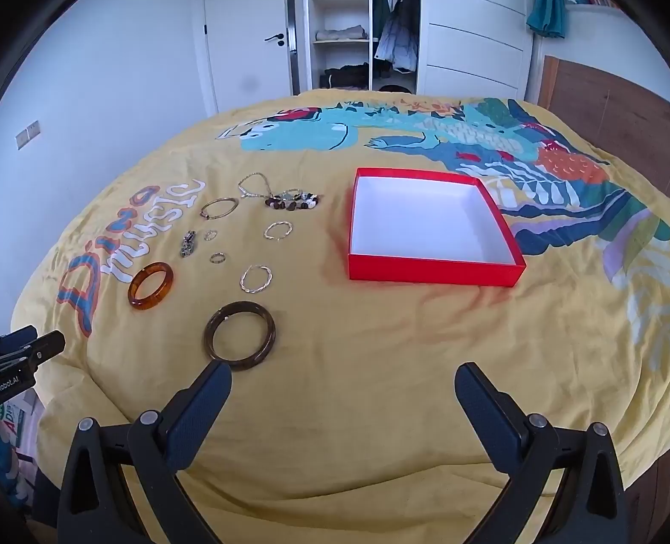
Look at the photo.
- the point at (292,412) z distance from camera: 19.3 centimeters
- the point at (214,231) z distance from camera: 36.6 centimeters
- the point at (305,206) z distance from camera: 38.9 centimeters
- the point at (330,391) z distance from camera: 20.4 centimeters
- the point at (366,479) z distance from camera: 15.5 centimeters
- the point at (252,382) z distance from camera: 21.0 centimeters
